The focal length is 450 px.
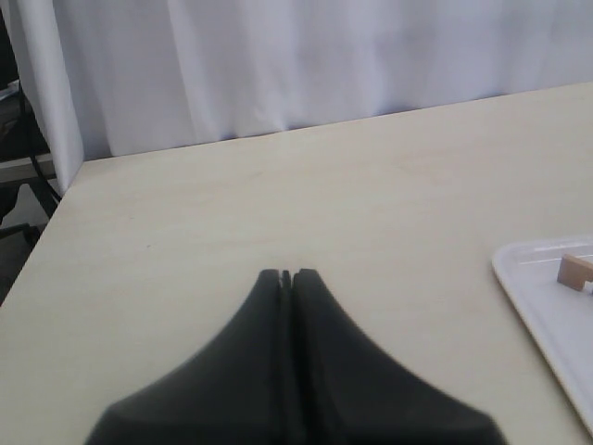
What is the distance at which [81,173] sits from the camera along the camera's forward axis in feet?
2.16

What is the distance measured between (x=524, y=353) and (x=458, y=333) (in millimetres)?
44

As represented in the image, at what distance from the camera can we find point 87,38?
1.981 ft

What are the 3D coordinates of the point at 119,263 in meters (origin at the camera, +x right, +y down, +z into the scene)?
(-0.178, 0.063, 0.467)

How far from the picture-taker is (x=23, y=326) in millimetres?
410

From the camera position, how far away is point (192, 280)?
0.43m

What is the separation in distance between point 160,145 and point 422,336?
0.49 m

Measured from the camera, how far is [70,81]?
63.0 centimetres

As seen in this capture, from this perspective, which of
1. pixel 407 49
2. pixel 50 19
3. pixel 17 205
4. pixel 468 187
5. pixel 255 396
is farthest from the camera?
pixel 17 205

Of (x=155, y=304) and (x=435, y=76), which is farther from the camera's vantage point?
(x=435, y=76)

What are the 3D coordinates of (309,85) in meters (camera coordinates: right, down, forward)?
(0.020, -0.167, 0.656)

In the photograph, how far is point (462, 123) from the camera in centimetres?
62.5

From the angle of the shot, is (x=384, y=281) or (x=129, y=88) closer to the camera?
(x=384, y=281)

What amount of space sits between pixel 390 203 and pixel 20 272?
1.302 ft

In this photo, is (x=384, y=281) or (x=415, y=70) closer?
(x=384, y=281)

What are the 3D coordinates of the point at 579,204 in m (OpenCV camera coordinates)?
(0.272, 0.002, 0.441)

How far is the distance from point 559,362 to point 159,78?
0.56 meters

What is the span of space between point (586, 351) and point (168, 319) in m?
0.31

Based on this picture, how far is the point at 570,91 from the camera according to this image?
0.66 m

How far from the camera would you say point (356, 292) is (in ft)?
1.25

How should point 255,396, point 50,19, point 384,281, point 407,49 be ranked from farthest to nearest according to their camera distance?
point 407,49 → point 50,19 → point 384,281 → point 255,396

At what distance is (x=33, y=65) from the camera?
58.0 centimetres

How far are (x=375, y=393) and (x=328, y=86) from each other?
626mm
